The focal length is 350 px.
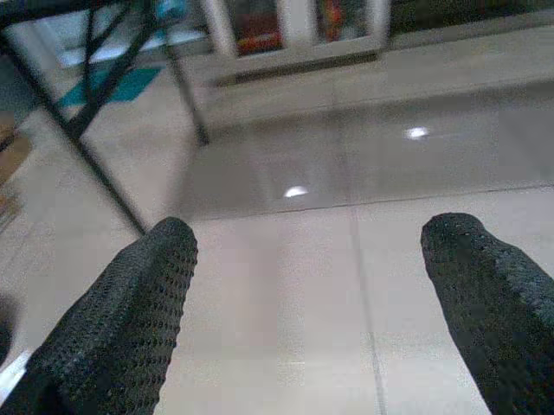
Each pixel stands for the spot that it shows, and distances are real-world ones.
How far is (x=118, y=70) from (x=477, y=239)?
91.3cm

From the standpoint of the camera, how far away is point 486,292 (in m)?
0.070

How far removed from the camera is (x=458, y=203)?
0.936 metres

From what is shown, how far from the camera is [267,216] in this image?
1.034 meters

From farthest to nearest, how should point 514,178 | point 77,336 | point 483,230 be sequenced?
point 514,178
point 483,230
point 77,336

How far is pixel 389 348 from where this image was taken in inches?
29.58

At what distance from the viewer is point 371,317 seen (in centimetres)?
80.0

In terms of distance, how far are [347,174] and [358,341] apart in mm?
504

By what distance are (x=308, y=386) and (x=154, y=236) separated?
2.473ft

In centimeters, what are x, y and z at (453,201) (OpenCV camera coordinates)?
(47.1, -1.2, 94.4)

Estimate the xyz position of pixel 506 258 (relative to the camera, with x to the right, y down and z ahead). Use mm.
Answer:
(45, 10, 69)

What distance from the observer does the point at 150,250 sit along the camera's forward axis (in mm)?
76

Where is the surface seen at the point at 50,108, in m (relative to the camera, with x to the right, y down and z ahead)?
(-0.405, -0.175, 0.632)

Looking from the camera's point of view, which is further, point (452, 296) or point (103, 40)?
point (103, 40)

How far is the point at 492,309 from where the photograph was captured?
0.068 m

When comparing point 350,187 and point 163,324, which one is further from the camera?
point 350,187

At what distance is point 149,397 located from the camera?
2.86 inches

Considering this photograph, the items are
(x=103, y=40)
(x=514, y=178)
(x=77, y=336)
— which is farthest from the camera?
(x=514, y=178)

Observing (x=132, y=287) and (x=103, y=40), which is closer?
(x=132, y=287)

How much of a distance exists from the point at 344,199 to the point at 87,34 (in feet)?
2.363

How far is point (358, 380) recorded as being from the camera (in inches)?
28.47

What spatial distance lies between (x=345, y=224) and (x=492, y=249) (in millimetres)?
908

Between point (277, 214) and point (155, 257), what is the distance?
3.142 feet
